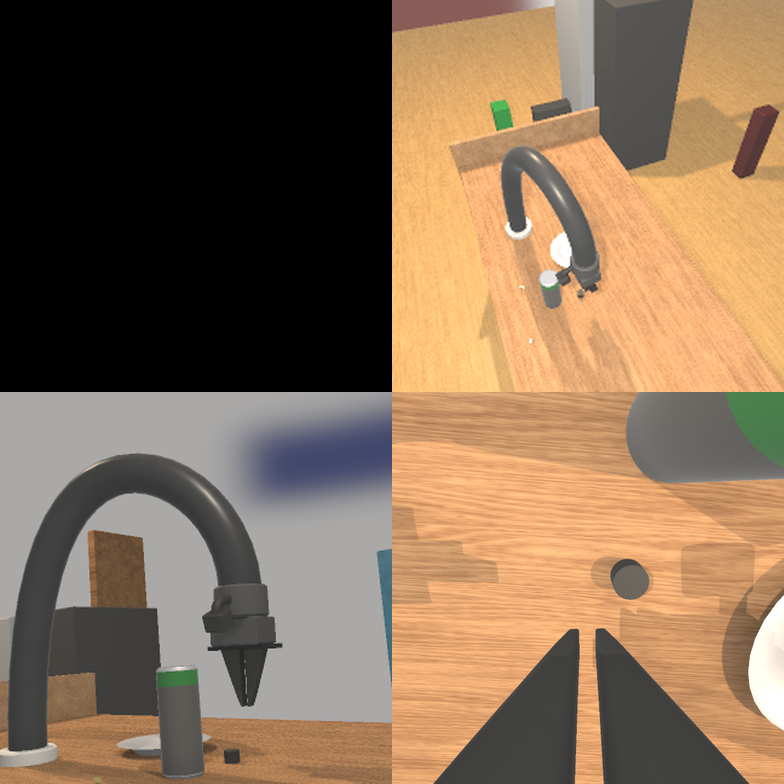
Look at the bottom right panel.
Prompt: So is the cap at pixel (629, 579) left of the fingers, or right of them? Answer in a sentence.
Response: To line up with the cap at pixel (629, 579), the gripper must shift right.

Prompt: Where does the cap at pixel (629, 579) lie vertically with respect to the gripper's line of approach, according to the wrist camera? Answer in a sentence.
Response: In the gripper's frame, the cap at pixel (629, 579) sits relative to its pointing line, up or down, at 0.7 centimeters up.

